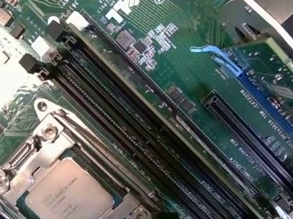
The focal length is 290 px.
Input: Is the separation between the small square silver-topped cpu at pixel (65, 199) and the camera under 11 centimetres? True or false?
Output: False
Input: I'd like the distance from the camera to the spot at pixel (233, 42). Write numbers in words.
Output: Fourteen centimetres
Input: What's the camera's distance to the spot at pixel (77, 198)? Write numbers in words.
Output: Sixteen centimetres
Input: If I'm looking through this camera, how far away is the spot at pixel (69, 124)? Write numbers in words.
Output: Sixteen centimetres
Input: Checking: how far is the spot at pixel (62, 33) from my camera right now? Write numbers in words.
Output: Thirteen centimetres
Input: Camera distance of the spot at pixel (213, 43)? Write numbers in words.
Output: Fifteen centimetres
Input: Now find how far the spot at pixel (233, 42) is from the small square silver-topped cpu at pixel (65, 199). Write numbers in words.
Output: Twelve centimetres
